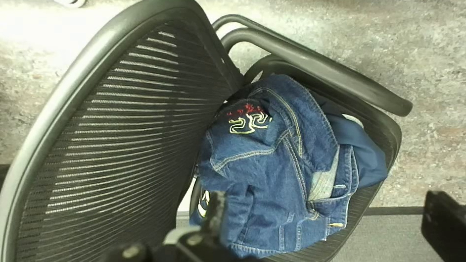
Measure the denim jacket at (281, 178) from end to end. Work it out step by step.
Real size ≈ 41.1 cm
Edges: (248, 86), (306, 246)
Size in pixels = sqrt((306 - 248)^2 + (246 - 86)^2) = 170 px
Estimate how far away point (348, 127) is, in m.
0.732
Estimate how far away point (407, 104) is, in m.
0.657
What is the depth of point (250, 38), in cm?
61.5
